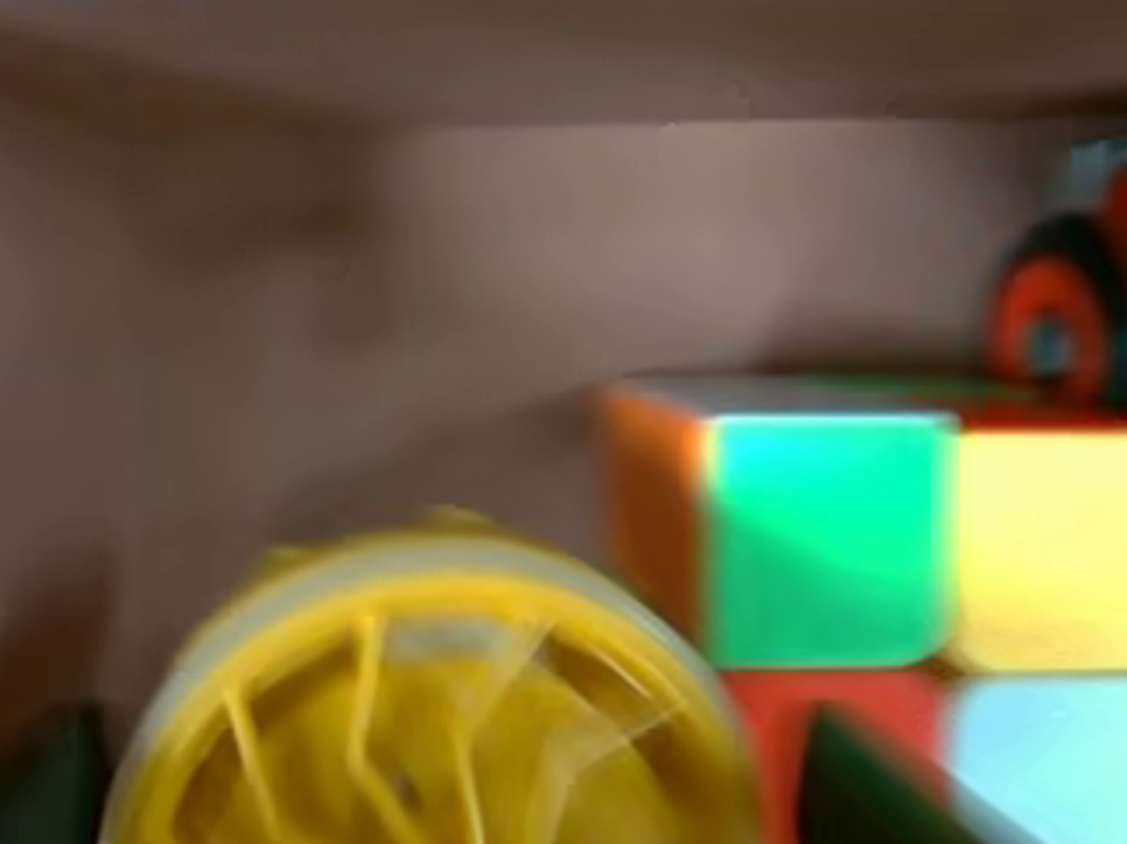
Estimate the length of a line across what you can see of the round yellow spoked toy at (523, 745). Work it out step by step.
Actual span: about 4.3 cm
Endpoints: (134, 745), (743, 745)
Span in pixels = 743 - 134 = 609 px
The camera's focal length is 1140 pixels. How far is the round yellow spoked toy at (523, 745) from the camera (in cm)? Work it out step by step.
Depth = focal length * actual span / span in pixels = 1140 * 4.3 / 609 = 8.0 cm
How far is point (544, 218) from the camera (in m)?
0.157
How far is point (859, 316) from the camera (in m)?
0.160
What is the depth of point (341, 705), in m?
0.078
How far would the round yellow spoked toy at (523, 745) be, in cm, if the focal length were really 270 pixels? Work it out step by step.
Depth = focal length * actual span / span in pixels = 270 * 4.3 / 609 = 1.9 cm
